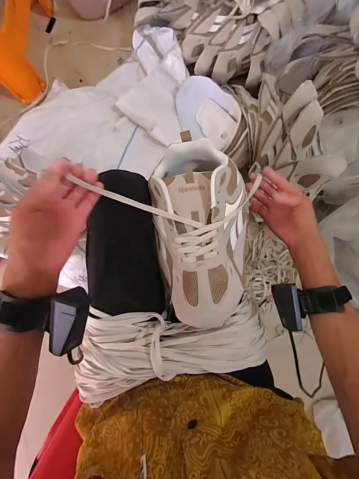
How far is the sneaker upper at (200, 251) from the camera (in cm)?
34.3
